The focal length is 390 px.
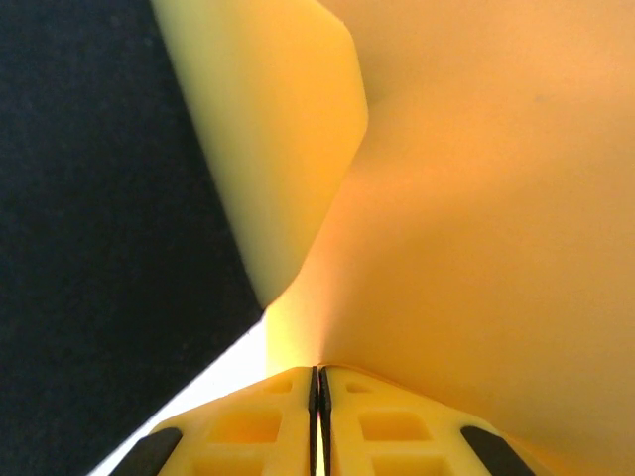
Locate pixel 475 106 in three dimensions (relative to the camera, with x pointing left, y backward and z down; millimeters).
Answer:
(-25, -60, -20)

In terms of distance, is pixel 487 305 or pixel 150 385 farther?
pixel 487 305

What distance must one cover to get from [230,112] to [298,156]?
10 mm

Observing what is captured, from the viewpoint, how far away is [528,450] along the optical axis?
68 millimetres

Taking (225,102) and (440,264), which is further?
(440,264)

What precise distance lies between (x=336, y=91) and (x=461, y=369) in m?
0.054

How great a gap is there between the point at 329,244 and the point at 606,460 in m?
0.059

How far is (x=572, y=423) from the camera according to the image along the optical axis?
63 millimetres

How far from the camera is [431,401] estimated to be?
0.071 m

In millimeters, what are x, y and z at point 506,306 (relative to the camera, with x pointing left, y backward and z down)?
(-32, -64, 11)

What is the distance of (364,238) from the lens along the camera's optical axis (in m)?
0.078

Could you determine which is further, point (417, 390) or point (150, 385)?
point (417, 390)

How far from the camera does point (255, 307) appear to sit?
0.131 feet

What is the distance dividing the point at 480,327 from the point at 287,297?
46 mm

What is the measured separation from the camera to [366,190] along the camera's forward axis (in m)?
0.075

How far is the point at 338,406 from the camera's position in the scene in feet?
0.229

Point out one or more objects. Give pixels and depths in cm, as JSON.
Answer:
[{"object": "paper", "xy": [476, 249], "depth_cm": 6.5}]

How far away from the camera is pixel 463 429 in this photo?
0.062 metres
